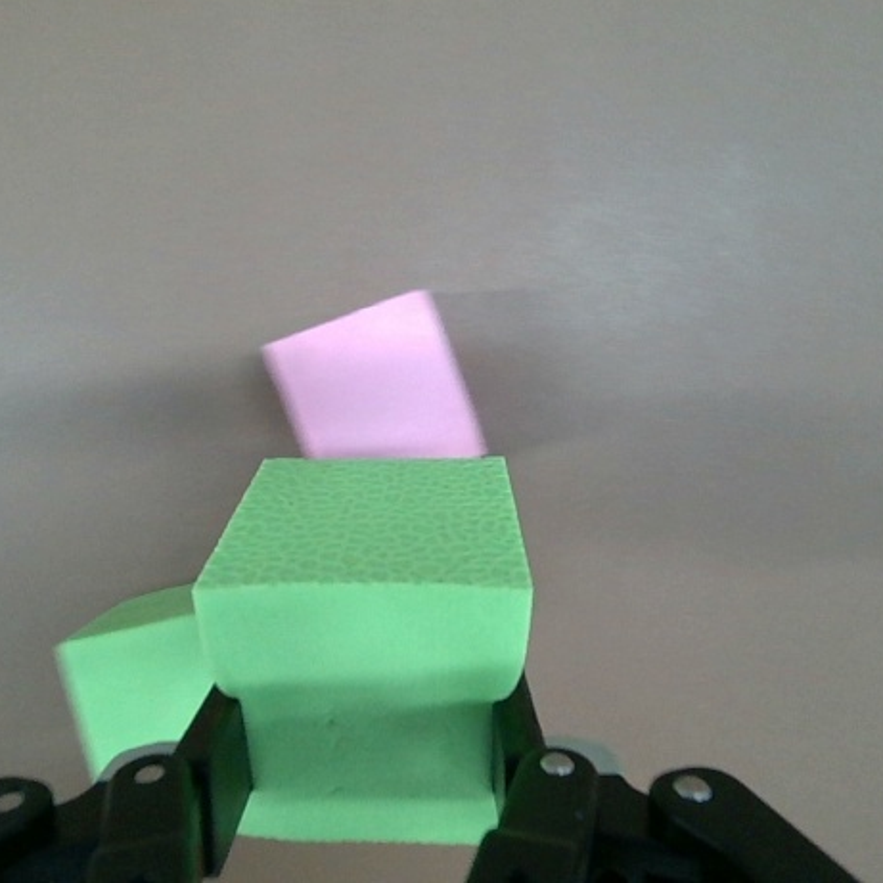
Prompt: To pick up the green block at (x=364, y=587), how wide is it across in millimeters?
Response: 58 millimetres

Prompt: Of the pale pink block at (x=368, y=384) and the green block at (x=364, y=587), which lies nearer to the camera?
Response: The green block

Prompt: How long is the green block at (x=364, y=587), measured along its longest visible side in millimeters?
Response: 83 millimetres

